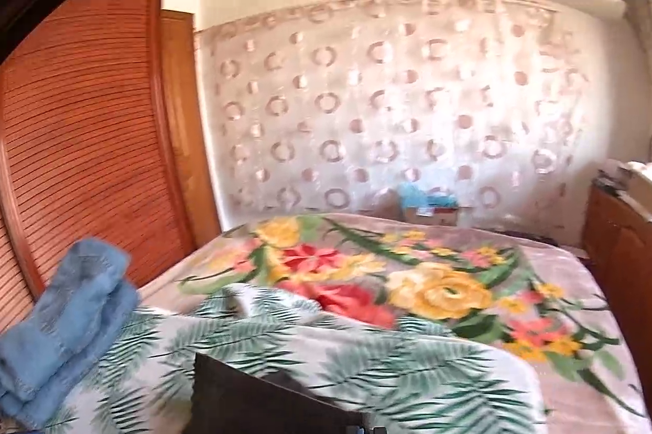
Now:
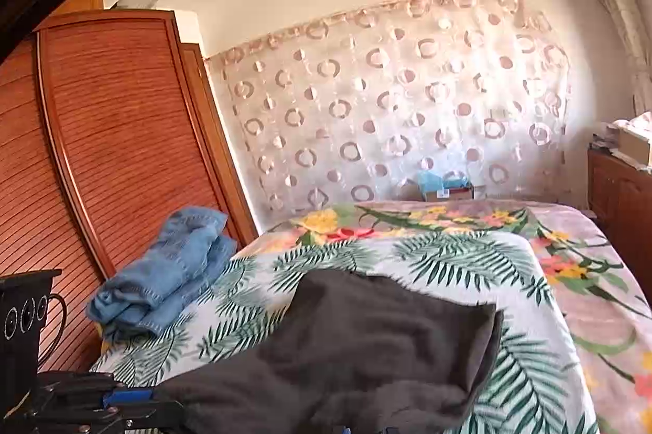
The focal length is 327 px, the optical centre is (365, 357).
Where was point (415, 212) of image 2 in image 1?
[389, 234]
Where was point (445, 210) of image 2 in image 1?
[424, 237]
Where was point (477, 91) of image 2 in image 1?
[483, 105]
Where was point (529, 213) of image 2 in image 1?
[521, 254]
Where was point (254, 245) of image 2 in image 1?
[204, 251]
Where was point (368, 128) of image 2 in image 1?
[355, 127]
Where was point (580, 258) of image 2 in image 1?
[574, 327]
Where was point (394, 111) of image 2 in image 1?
[387, 112]
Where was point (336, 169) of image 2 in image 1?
[313, 168]
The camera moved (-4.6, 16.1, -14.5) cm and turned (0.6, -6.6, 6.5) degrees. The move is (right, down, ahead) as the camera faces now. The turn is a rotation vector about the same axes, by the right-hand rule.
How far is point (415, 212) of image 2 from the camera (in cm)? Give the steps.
Same point in image 1: (389, 234)
Lens distortion: too large to triangulate
Estimated depth ≈ 129.6 cm
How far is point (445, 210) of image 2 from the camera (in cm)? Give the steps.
Same point in image 1: (424, 237)
Lens distortion: too large to triangulate
Estimated depth ≈ 126.3 cm
